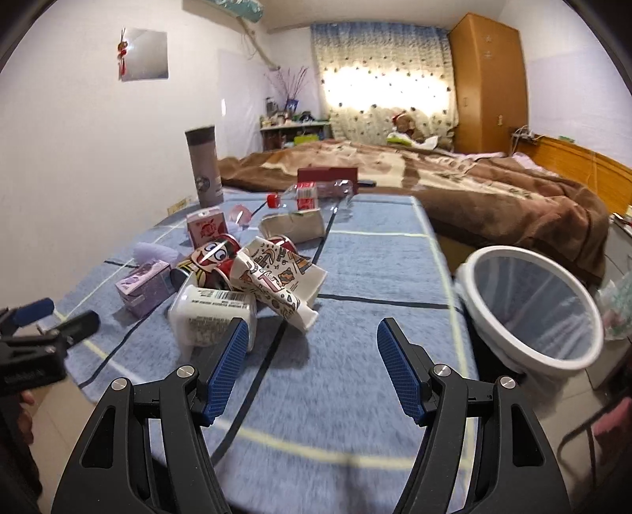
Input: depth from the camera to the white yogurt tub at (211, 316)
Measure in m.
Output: 0.168
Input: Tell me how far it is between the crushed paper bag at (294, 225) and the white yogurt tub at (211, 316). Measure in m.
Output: 0.192
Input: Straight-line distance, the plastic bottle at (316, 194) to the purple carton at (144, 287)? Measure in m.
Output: 0.304
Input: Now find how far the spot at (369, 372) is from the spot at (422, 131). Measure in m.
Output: 2.751
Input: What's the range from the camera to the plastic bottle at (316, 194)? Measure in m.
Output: 0.409
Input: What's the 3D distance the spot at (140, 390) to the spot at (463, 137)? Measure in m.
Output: 2.696
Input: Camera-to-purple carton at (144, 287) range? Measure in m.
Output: 0.228
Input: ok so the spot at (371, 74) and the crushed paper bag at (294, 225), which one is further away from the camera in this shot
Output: spot at (371, 74)
